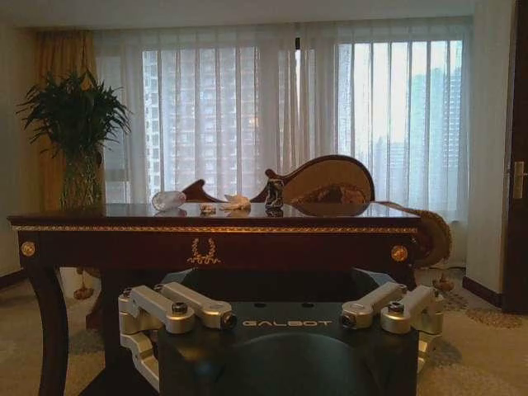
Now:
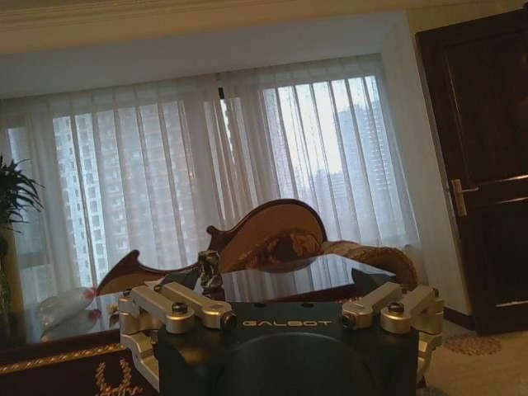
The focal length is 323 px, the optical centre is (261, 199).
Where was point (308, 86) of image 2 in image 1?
[386, 45]
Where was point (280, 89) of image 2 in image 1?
[356, 45]
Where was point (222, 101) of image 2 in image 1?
[297, 51]
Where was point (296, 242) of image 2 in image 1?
[345, 195]
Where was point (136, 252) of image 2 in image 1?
[202, 182]
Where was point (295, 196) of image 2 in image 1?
[352, 155]
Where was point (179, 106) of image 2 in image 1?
[255, 53]
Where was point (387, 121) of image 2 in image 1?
[464, 92]
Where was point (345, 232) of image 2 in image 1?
[394, 197]
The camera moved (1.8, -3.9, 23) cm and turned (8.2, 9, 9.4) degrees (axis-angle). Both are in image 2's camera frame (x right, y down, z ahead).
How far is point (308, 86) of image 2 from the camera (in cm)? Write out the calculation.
Same point in image 1: (386, 45)
Lens distortion: small
With the camera's turn undone = (386, 45) rotated by (-8.2, -9, -9.4) degrees = (305, 91)
Disparity in y = 91 - 86 = 5 px, too small to triangulate
Estimated depth ~ 309.4 cm
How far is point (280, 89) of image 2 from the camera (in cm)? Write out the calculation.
Same point in image 1: (356, 45)
Lens distortion: small
With the camera's turn undone = (356, 45) rotated by (-8.2, -9, -9.4) degrees = (279, 93)
Disparity in y = 93 - 89 = 4 px, too small to triangulate
Estimated depth ~ 306.7 cm
